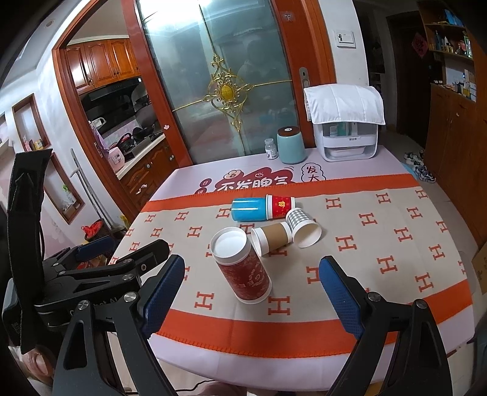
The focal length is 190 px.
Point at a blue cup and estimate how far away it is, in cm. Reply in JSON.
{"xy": [248, 209], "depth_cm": 52.1}
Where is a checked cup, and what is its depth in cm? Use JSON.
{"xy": [301, 225], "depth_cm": 41.0}
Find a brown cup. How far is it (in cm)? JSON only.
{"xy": [271, 240], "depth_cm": 42.1}
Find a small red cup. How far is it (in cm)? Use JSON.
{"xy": [280, 205], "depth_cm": 49.8}
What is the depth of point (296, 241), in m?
0.43
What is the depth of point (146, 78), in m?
0.65
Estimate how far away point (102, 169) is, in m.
1.09
